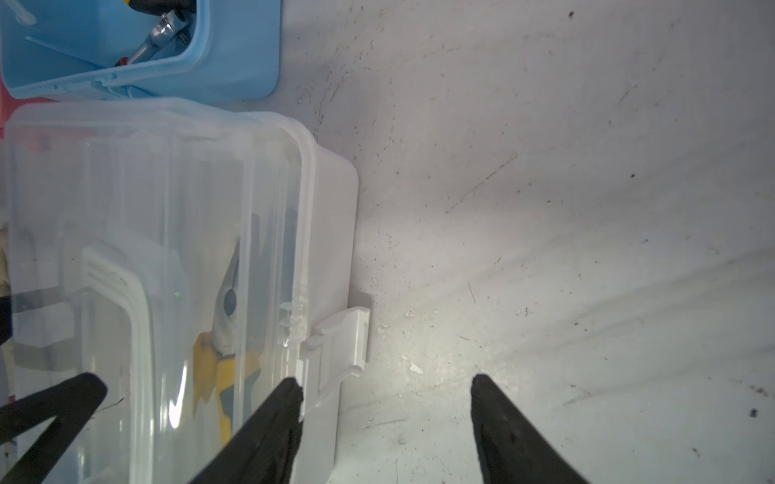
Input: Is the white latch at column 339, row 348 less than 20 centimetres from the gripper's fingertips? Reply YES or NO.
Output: YES
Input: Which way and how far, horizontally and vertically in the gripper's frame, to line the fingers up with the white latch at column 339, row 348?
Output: left by 3.0 centimetres and down by 5.2 centimetres
